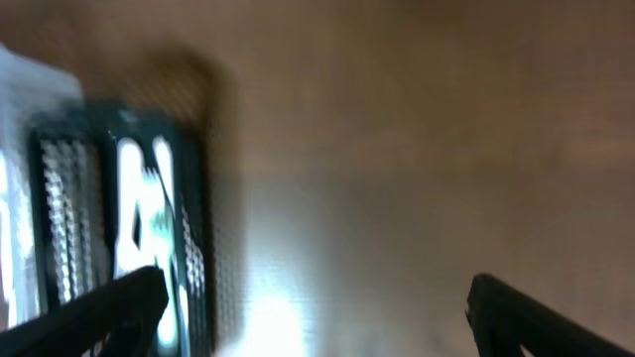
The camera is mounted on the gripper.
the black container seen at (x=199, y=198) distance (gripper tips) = 10.3 in
